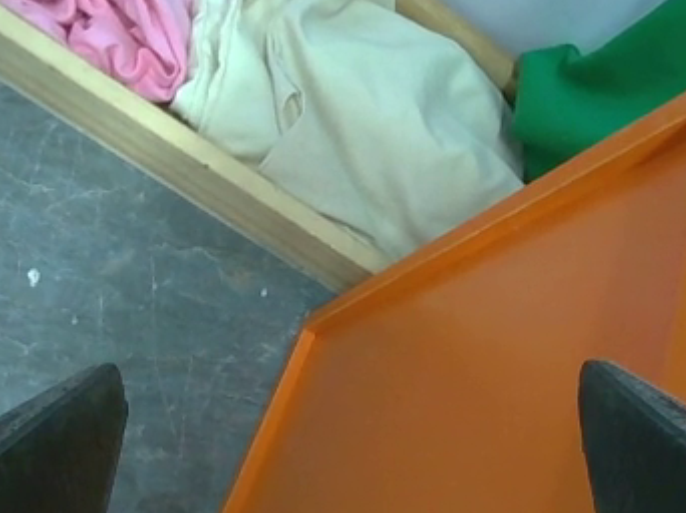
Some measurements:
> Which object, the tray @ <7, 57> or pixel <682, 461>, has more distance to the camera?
tray @ <7, 57>
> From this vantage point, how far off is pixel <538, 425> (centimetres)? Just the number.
24
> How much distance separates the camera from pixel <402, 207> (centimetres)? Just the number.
52
